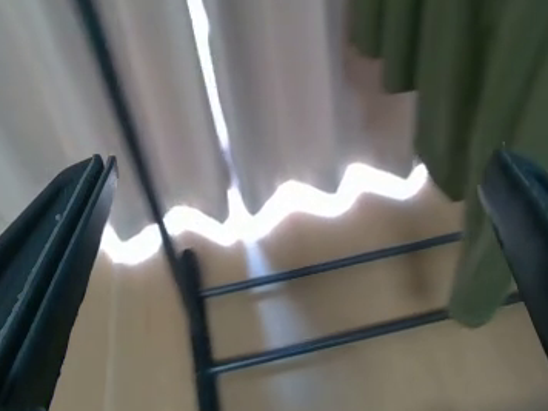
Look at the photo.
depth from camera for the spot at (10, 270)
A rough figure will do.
11 cm

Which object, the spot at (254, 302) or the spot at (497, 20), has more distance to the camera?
the spot at (254, 302)

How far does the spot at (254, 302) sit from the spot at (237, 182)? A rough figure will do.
24 cm

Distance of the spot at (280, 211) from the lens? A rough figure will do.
112 cm

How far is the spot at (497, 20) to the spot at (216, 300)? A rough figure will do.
70 cm

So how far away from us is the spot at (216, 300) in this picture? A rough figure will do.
99 cm

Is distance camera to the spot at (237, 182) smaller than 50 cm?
no

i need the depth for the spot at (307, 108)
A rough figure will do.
95 cm

